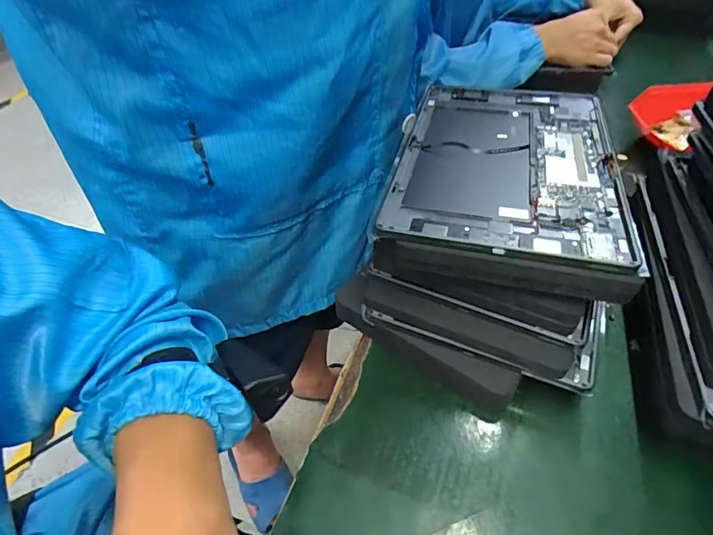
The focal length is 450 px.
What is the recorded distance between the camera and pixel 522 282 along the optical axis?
0.293 metres

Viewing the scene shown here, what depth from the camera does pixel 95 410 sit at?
0.249 meters

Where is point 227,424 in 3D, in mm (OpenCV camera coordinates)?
(-83, 101, 287)

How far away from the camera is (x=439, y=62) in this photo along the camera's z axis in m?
0.592

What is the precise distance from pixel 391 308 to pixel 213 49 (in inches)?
8.55

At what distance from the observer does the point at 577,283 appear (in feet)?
0.918

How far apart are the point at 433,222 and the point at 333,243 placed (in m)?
0.180

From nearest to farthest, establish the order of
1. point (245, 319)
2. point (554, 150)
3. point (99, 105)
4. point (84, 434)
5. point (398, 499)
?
point (84, 434), point (398, 499), point (99, 105), point (554, 150), point (245, 319)

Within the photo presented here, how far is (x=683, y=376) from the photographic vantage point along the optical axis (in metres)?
0.278

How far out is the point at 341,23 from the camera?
1.003ft

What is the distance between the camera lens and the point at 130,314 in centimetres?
29.6

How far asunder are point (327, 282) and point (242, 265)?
0.376 ft

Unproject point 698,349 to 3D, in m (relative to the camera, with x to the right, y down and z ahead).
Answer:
(0.216, 0.052, 0.282)

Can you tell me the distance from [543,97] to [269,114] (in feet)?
0.902

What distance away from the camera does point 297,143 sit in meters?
0.354

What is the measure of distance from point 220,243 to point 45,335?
0.165 meters

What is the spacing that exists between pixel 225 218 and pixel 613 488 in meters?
0.346

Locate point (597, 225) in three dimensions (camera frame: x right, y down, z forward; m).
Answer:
(0.161, -0.028, 0.298)

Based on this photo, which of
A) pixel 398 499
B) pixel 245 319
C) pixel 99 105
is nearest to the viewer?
pixel 398 499

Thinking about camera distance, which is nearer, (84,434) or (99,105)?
(84,434)

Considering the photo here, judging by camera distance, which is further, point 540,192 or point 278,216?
point 278,216

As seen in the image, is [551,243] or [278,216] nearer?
[551,243]

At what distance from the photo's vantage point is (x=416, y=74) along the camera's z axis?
406 mm
